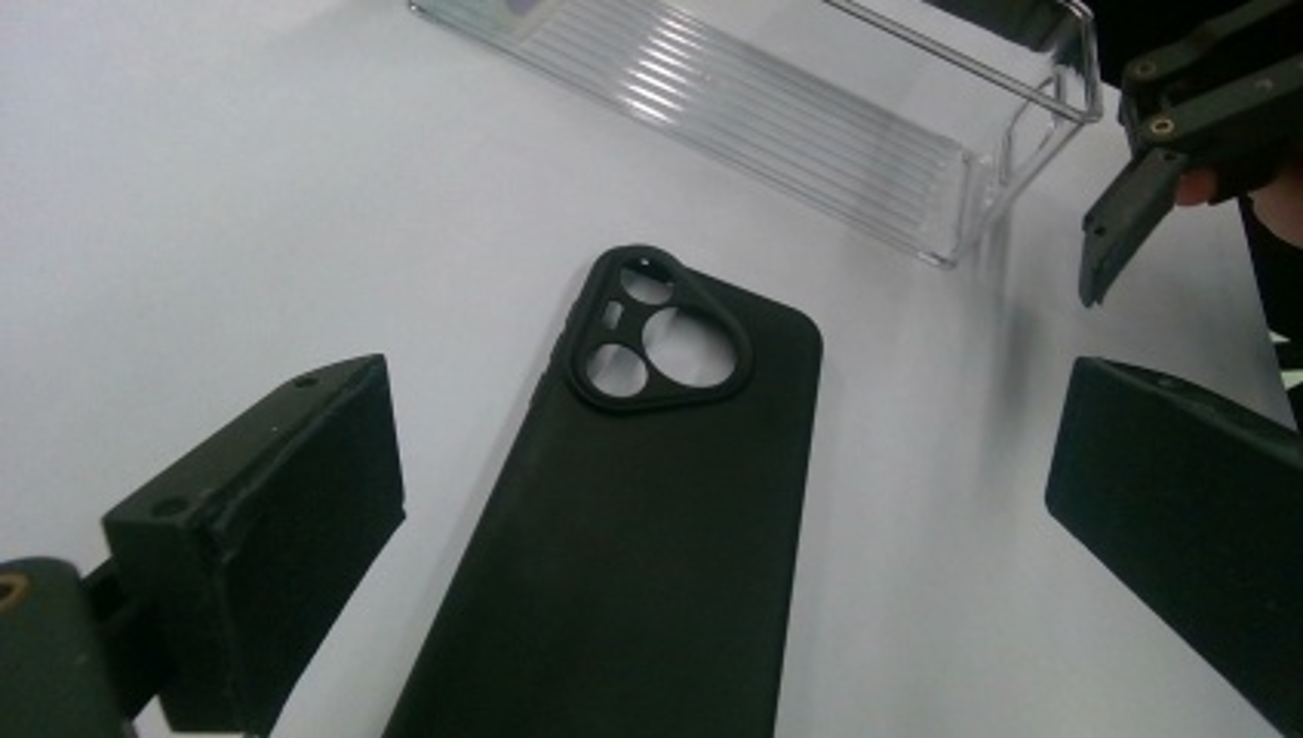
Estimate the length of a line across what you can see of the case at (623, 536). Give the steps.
Actual size ≈ 7.6 cm
Endpoints: (497, 481), (787, 608)
Apparent size = √((787 − 497)² + (608 − 481)²) = 317 px
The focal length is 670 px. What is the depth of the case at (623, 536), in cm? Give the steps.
Distance = focal length × actual size ÷ apparent size = 670 × 7.6 ÷ 317 = 16.1 cm
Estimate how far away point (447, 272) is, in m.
0.203
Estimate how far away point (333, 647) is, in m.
0.141
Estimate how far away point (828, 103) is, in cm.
30.7
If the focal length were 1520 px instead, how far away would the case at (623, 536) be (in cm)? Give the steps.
Distance = focal length × actual size ÷ apparent size = 1520 × 7.6 ÷ 317 = 36.4 cm
